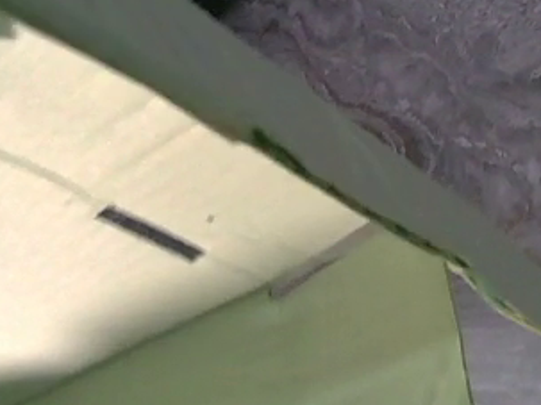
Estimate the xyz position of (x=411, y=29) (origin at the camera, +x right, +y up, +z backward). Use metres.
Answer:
(0.057, 0.070, -0.276)

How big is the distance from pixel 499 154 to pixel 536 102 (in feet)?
0.072

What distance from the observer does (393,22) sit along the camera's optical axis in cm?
28.3

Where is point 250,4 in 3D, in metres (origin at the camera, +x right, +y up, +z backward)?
(-0.009, 0.101, -0.359)

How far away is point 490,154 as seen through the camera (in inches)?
9.51

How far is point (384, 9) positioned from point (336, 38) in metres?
0.029

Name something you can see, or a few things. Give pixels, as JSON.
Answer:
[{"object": "paper box", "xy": [141, 264]}]

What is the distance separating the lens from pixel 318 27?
31.8 centimetres

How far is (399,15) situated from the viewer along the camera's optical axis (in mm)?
282

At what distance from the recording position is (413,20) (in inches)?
10.86

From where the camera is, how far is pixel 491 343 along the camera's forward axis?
0.233 metres

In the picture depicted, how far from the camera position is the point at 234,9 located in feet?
1.210

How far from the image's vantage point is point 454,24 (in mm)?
260
